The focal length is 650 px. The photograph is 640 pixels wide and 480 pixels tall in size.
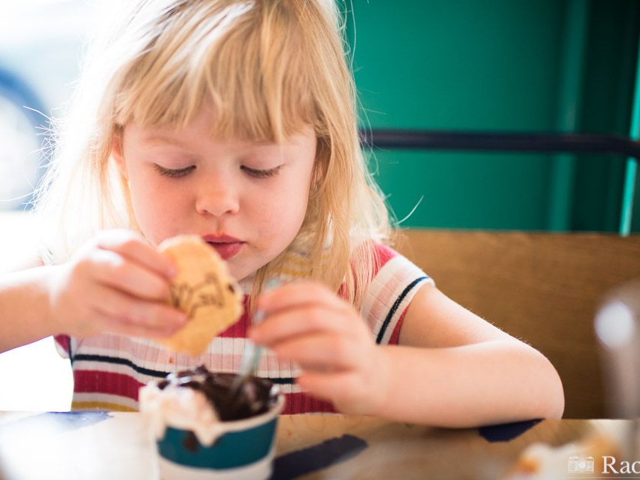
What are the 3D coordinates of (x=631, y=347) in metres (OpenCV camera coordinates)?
(0.23, 0.08, 0.48)

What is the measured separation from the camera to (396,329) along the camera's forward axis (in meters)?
0.90

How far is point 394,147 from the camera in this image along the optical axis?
1385 millimetres

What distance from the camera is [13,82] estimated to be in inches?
130

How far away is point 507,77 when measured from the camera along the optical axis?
1951 millimetres

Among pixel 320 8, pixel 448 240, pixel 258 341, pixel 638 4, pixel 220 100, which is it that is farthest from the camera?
pixel 638 4

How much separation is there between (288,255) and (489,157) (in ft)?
4.04

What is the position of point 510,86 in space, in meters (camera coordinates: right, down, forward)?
(0.58, -0.46, 1.96)

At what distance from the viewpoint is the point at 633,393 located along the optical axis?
0.48 metres

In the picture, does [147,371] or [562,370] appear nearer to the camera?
[147,371]

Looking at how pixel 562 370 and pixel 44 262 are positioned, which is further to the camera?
pixel 562 370

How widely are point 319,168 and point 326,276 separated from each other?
150 millimetres

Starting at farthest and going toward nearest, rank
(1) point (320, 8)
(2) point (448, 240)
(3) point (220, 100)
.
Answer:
(2) point (448, 240) → (1) point (320, 8) → (3) point (220, 100)

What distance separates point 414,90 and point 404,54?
4.4 inches

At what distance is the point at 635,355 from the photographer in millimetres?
480

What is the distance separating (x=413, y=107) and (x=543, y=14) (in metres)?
0.46

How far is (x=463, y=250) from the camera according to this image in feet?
3.96

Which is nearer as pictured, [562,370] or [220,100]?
[220,100]

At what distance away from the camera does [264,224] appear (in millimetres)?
745

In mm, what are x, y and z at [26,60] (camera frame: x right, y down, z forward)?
(-1505, -919, 3328)

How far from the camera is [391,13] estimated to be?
75.6 inches

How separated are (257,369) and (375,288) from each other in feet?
0.68

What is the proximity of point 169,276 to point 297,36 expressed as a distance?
1.24 feet
